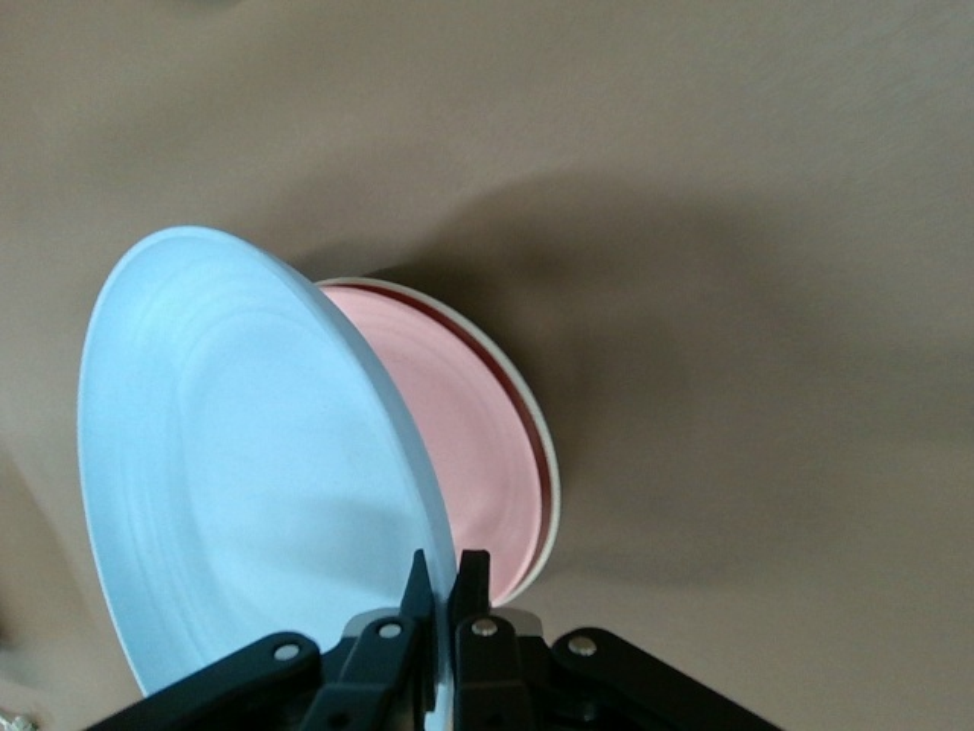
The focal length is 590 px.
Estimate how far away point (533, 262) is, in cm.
26.8
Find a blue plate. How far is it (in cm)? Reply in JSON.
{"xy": [262, 494], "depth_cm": 21.3}
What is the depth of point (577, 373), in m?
0.275
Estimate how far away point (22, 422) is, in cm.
52.4
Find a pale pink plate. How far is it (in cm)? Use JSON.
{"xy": [472, 404], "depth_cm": 27.2}
